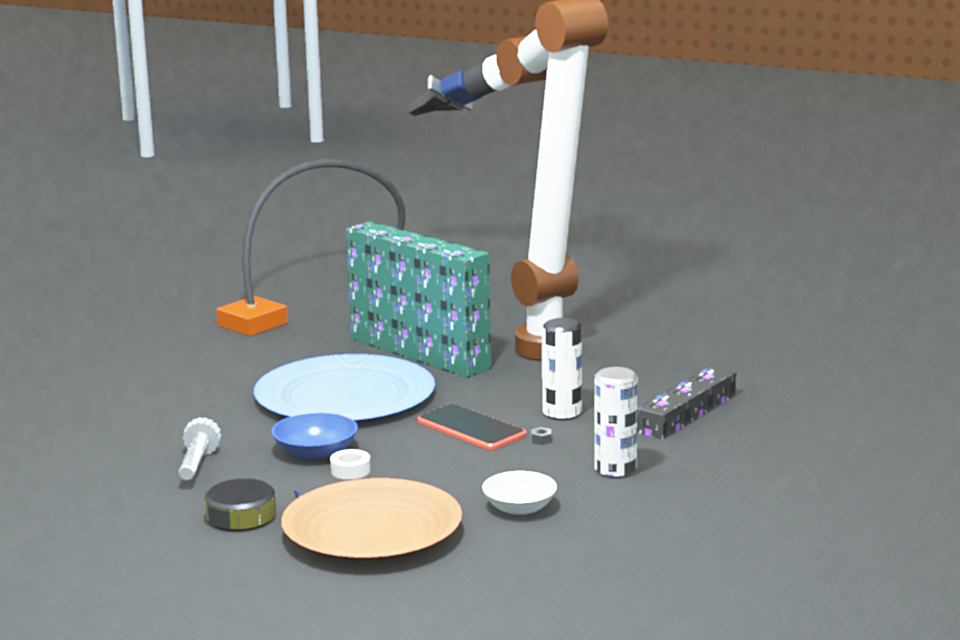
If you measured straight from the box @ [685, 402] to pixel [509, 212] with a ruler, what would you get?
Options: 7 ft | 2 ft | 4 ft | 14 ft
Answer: 4 ft
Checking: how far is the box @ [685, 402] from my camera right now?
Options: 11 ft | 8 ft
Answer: 8 ft
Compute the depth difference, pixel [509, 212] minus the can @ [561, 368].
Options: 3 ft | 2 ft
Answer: 3 ft
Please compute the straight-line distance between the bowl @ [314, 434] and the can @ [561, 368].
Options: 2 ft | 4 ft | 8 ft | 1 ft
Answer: 1 ft
